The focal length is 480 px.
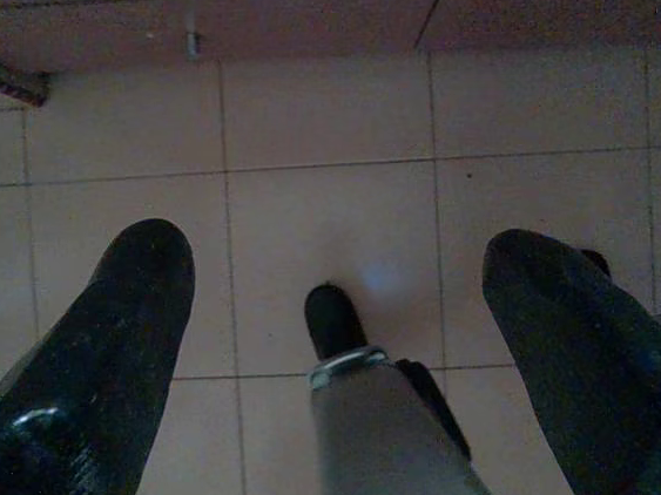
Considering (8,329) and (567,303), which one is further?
(8,329)

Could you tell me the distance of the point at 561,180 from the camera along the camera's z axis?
0.650 metres

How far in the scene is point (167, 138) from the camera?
65.7 cm

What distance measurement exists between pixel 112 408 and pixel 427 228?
0.621 m

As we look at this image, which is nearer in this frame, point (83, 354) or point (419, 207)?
point (83, 354)

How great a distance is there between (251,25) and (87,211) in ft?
1.156

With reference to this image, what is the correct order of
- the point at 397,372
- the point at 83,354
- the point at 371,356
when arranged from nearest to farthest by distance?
the point at 83,354 → the point at 397,372 → the point at 371,356

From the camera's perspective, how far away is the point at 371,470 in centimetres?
19.0

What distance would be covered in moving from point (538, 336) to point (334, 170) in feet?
1.924

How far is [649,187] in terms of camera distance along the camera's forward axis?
650 millimetres

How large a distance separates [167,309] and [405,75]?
0.633m

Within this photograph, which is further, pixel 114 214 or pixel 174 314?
pixel 114 214

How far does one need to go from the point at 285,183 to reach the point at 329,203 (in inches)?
2.62

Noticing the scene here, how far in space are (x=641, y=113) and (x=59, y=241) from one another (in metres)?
0.828

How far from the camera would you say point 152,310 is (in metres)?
0.073

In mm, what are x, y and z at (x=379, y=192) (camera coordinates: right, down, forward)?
(68, -76, 657)

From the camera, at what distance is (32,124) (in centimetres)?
65.6

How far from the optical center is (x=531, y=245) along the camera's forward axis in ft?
0.297

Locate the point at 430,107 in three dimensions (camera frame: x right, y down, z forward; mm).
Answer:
(137, -193, 650)

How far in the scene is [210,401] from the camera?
2.225 feet

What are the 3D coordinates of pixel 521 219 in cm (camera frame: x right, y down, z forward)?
(26.2, -3.8, 65.4)

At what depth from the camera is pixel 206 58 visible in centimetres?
61.1

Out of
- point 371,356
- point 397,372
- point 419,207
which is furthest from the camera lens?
point 419,207
